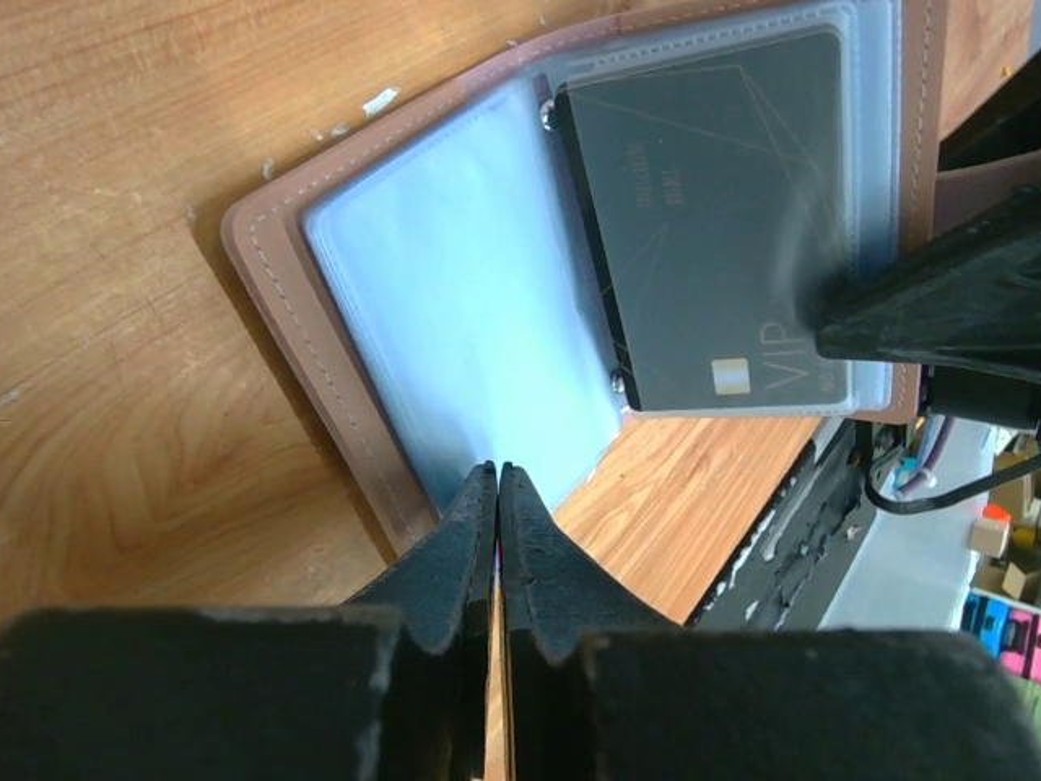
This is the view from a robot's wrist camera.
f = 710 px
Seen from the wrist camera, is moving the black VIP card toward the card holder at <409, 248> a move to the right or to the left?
left
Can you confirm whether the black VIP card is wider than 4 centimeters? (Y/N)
Y
